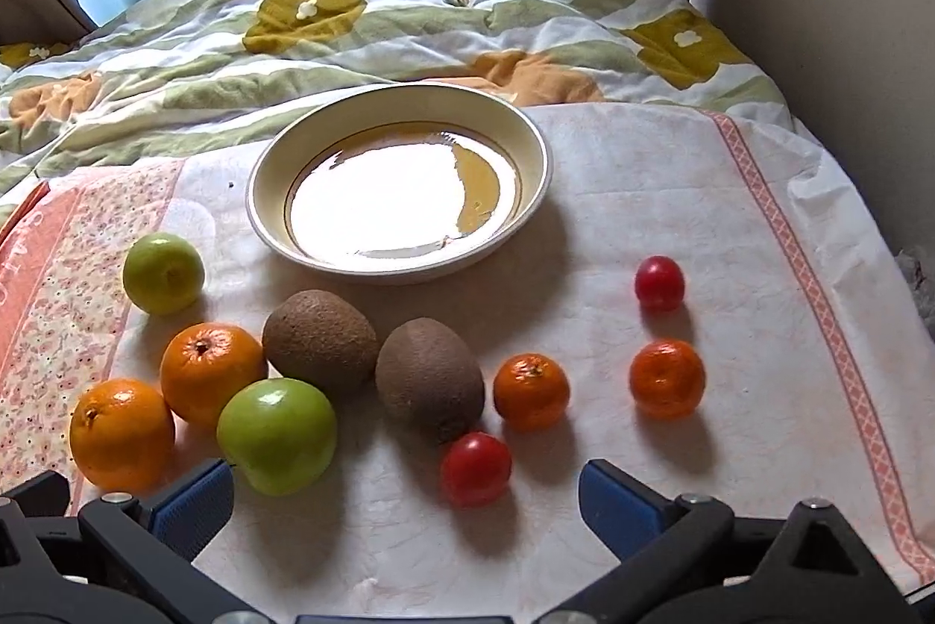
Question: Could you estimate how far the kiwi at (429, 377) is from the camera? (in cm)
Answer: It's 25.7 cm away.

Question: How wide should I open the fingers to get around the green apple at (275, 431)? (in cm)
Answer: 5.3 cm, roughly.

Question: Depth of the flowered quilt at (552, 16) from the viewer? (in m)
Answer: The depth is 0.803 m.

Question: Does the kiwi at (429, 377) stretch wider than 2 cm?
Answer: yes

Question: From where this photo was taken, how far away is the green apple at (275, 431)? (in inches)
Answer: Estimated at 9.5 in.

